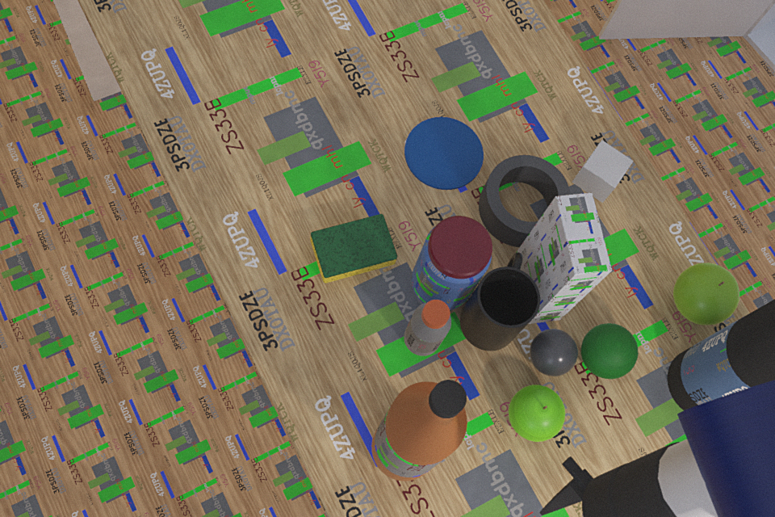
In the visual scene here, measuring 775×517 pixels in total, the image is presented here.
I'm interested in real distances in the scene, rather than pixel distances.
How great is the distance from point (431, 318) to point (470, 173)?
0.857ft

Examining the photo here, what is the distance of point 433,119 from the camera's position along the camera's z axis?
3.830 ft

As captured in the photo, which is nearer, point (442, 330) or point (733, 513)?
point (733, 513)

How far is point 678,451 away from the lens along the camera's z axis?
608mm

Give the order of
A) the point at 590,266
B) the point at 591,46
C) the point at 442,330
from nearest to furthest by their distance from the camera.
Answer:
1. the point at 590,266
2. the point at 442,330
3. the point at 591,46

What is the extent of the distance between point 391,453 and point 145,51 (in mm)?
632

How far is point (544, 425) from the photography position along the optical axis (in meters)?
0.99

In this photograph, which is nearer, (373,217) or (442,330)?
(442,330)

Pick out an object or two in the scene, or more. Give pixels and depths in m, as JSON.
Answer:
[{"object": "bottle", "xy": [428, 327], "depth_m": 0.975}, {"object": "jar", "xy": [452, 261], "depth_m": 0.964}]

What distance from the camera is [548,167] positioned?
111.1cm

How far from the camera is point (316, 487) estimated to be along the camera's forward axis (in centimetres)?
99.4

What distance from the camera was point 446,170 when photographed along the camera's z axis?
114.4 cm

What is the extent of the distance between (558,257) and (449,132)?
28.6cm

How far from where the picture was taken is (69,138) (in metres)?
2.08

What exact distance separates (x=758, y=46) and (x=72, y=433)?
198.6 centimetres

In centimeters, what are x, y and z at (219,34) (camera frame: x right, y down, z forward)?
(-22.5, -30.1, 118.1)

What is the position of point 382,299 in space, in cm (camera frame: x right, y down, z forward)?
(-0.6, 5.0, 107.8)

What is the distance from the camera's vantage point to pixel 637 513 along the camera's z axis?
0.64 m
